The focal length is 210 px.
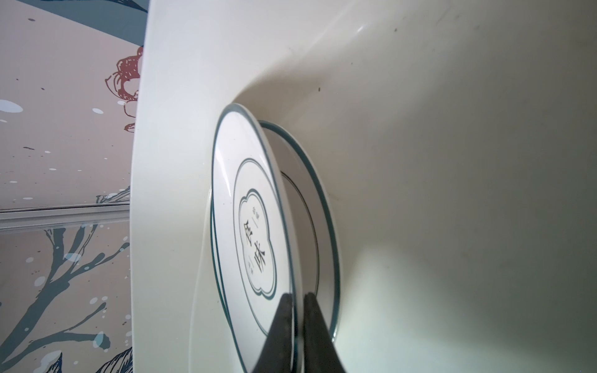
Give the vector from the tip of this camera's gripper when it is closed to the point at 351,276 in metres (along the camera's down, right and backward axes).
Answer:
(-0.002, 0.031, -0.022)

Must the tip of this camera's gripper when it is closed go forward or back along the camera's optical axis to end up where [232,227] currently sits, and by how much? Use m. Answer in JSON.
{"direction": "forward", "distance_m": 0.084}

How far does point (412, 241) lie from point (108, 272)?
752 millimetres

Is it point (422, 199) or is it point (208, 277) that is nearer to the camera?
point (422, 199)

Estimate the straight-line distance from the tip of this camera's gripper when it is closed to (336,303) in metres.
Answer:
0.04

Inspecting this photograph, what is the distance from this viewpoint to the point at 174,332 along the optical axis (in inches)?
7.73

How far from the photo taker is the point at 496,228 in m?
0.07

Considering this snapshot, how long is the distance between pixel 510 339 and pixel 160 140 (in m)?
0.23

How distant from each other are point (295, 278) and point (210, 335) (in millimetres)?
184

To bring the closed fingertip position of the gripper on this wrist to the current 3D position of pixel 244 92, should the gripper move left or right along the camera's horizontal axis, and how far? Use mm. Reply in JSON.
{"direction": "left", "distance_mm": 33}

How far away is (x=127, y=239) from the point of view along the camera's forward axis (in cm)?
60.2

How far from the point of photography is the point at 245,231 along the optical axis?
0.16 metres

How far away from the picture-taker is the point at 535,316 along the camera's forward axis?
6.5 cm

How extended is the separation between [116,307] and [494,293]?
77.1 centimetres

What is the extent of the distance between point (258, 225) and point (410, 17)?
0.419ft

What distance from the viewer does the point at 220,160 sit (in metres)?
0.17

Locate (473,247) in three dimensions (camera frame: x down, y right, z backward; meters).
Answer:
(0.022, 0.063, -0.075)

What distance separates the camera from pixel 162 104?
145 mm

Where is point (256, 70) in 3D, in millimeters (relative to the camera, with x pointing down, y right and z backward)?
(-61, -23, -122)

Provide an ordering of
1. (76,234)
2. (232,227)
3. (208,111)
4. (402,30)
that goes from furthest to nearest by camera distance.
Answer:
(76,234) > (232,227) > (208,111) > (402,30)

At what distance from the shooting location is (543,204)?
6.2 cm

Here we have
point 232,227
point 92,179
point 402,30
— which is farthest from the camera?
point 92,179

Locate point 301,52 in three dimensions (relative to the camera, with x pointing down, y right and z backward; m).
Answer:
(-0.065, 0.002, -0.111)

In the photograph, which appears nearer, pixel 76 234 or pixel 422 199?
pixel 422 199

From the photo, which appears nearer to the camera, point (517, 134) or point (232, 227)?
point (517, 134)

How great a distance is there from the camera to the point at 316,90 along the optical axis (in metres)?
0.13

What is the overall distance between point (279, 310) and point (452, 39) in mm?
113
